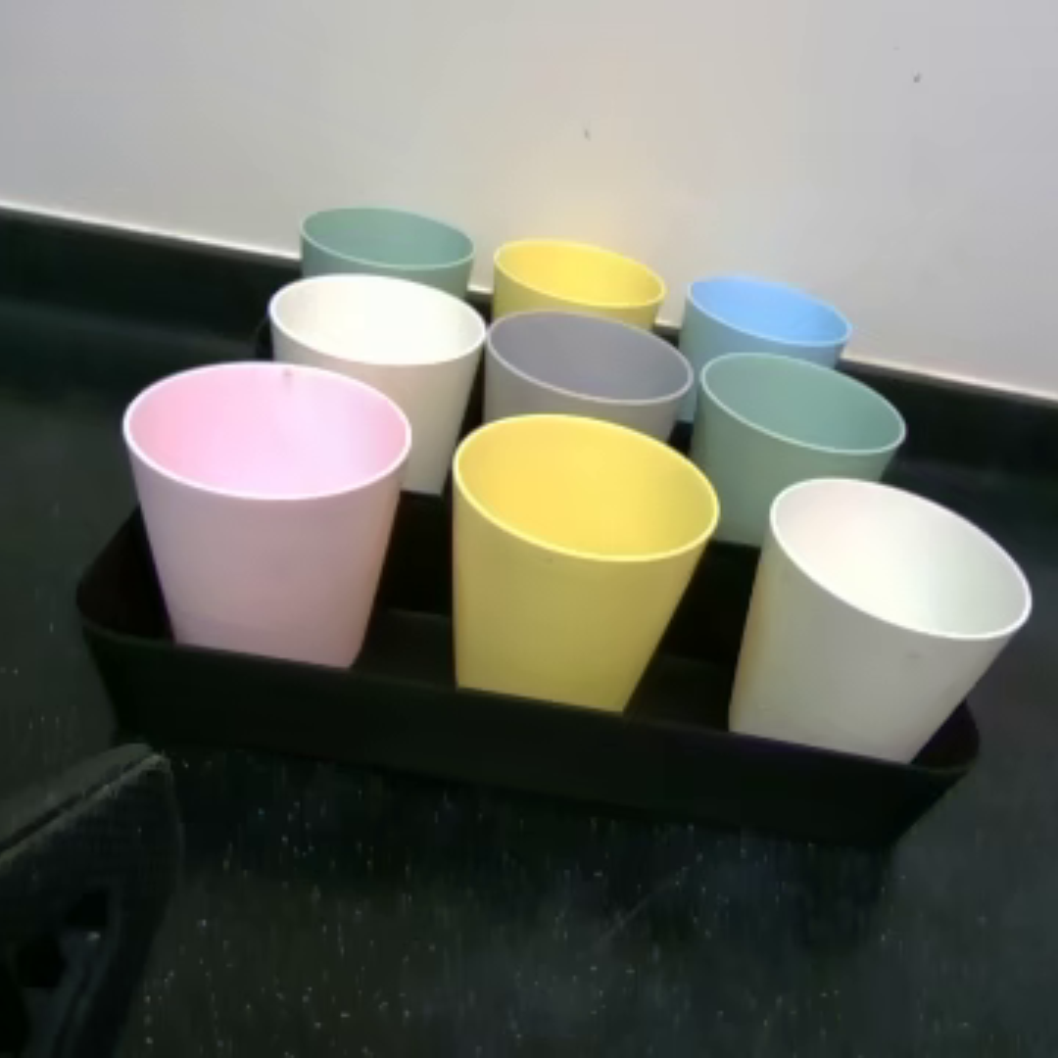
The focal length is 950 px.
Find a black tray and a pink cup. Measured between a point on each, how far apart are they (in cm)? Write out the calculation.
Black tray: at (512, 733), depth ≈ 27.2 cm
Pink cup: at (265, 506), depth ≈ 23.8 cm
Difference across the image ≈ 8.7 cm
Depth difference = 27.2 - 23.8 = 3.4 cm
Straight-line distance = sqrt(difference across the image^2 + depth difference^2) = sqrt(8.7^2 + 3.4^2) = 9.3 cm
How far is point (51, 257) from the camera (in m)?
0.462
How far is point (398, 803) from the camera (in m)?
0.276
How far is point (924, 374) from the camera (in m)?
0.526
